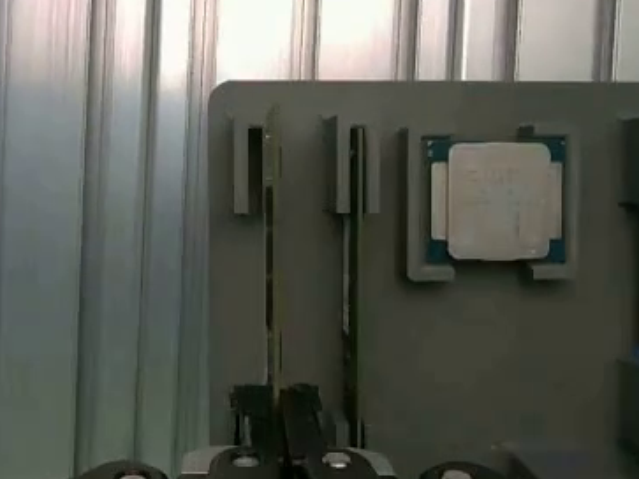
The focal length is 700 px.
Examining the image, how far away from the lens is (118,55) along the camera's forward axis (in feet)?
0.849

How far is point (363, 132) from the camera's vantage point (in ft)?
0.793

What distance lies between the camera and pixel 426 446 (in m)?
0.279

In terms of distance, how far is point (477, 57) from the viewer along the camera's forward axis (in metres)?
0.278

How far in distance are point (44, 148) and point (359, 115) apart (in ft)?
0.401

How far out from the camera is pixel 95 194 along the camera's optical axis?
0.859 ft

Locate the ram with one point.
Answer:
(271, 257)

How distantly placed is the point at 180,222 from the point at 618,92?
178 millimetres

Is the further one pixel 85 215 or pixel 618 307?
pixel 618 307

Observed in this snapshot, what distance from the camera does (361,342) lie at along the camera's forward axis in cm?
26.1

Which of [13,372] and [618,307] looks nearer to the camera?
[13,372]

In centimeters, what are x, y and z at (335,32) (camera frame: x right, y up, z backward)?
(0.6, 8.1, -26.9)

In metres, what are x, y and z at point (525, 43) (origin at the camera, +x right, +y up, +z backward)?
(0.081, 0.078, -0.280)

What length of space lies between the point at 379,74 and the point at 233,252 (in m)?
0.090

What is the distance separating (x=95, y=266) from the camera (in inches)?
10.38

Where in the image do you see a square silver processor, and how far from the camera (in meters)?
(497, 201), 0.262 meters

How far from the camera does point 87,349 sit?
0.872 ft

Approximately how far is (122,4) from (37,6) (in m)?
0.033

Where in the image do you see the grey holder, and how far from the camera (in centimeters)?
[467,353], 27.9 centimeters
